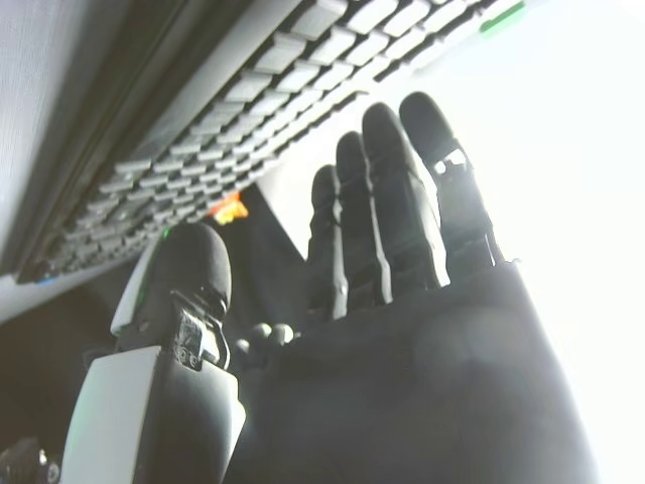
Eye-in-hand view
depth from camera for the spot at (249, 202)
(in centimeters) 52.1 centimeters.
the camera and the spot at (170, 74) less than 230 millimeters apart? Yes.
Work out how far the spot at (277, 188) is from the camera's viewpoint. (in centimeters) 51.0 centimeters.
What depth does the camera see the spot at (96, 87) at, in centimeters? 10.7 centimeters.
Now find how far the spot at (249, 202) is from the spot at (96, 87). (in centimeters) 42.1 centimeters.
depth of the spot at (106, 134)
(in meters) 0.117 meters.
